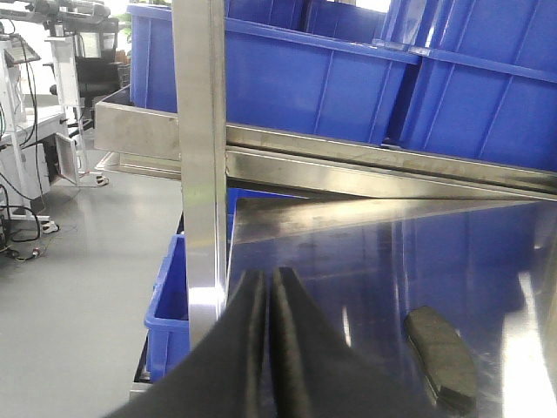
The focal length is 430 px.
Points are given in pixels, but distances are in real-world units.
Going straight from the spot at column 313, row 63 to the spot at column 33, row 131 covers 204 centimeters.
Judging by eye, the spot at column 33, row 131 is 227 centimeters from the camera.
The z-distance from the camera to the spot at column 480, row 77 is 68 centimeters.
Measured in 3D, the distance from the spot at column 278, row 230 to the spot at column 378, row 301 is 17 centimeters.
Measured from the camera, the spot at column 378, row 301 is 40 centimeters away.
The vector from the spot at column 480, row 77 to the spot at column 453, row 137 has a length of 10 centimeters.
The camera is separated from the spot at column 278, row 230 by 53 centimeters.
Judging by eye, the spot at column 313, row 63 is 70 centimeters from the camera.
